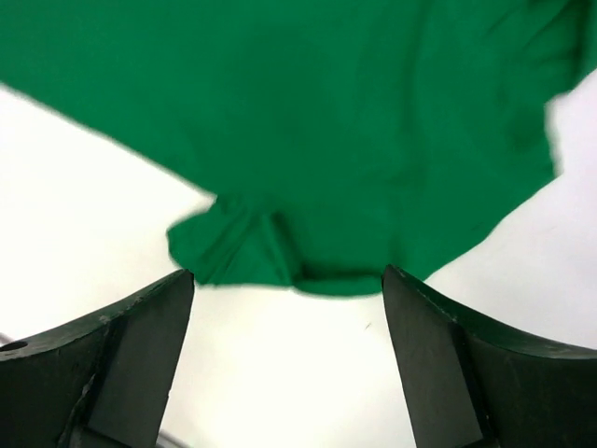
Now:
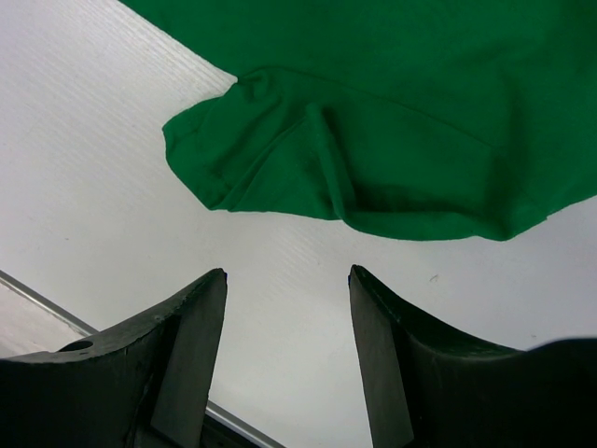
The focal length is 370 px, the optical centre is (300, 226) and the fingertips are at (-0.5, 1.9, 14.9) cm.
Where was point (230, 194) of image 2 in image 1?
[215, 273]
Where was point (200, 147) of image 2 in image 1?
[192, 245]
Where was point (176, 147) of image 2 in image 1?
[176, 245]
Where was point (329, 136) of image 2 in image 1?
[277, 232]
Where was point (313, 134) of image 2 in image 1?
[266, 232]
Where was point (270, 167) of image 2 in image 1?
[241, 254]
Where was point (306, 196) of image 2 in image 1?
[267, 273]
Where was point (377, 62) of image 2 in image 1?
[307, 184]
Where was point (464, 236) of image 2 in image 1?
[376, 292]
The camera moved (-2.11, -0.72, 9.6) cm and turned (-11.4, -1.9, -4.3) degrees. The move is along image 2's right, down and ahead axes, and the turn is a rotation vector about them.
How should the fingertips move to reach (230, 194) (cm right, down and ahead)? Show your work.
Same point in image 1: (215, 273)
Lens distortion: small
Corrected for the turn = (215, 273) rotated by (11.4, 1.9, 4.3) degrees = (228, 193)
Shift in x = 228 - 230 = -2 px, too small to triangulate
Depth by eye ~ 22.4 cm
Right of the camera = (x - centre x) * depth / focal length = (230 - 300) * 22.4 / 370 = -4.2 cm
Down from the camera = (y - centre y) * depth / focal length = (194 - 226) * 22.4 / 370 = -1.9 cm
From the fingertips = (right, down, depth) - fingertips = (-4.2, -1.9, 22.4) - (-0.5, 1.9, 14.9) = (-3.7, -3.8, 7.5) cm
Would the fingertips close on that exact spot? no
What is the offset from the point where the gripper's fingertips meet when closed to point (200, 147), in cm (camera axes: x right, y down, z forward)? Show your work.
Same point in image 1: (192, 245)
Lens distortion: small
Corrected for the turn = (192, 245) rotated by (11.4, 1.9, 4.3) degrees = (206, 163)
Shift in y = 163 - 147 = 16 px
Pixels from centre = 163 - 226 = -63 px
Depth = (focal length * move down - pixels from centre * move ahead) / shift = (370 * (-0.72) - (-63) * 9.6) / 16 = (-266.4 - (-604.8)) / 16 = 338.4 / 16 = 21.1 cm
Right of the camera = (x - centre x) * depth / focal length = (200 - 300) * 21.1 / 370 = -5.7 cm
Down from the camera = (y - centre y) * depth / focal length = (147 - 226) * 21.1 / 370 = -4.5 cm
From the fingertips = (right, down, depth) - fingertips = (-5.7, -4.5, 21.1) - (-0.5, 1.9, 14.9) = (-5.2, -6.4, 6.2) cm
Would the fingertips close on that exact spot? no
